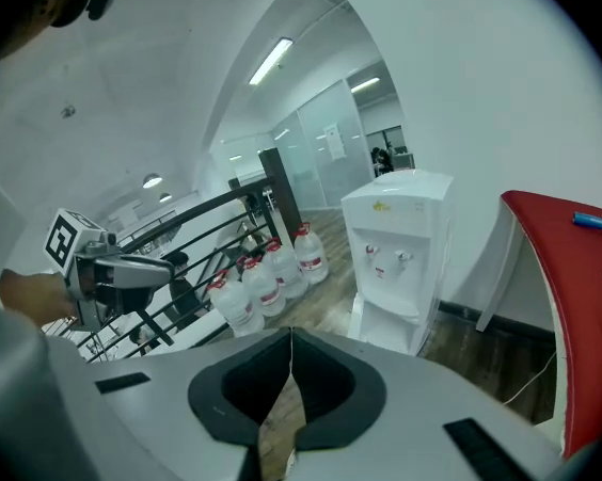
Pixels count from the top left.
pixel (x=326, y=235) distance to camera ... 2.5 m
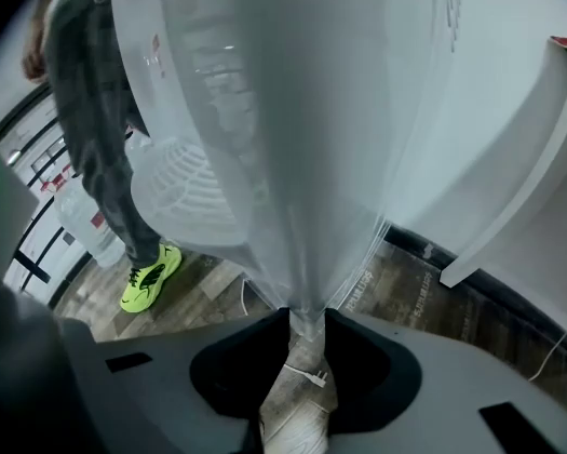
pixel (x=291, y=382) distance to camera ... 0.3 m
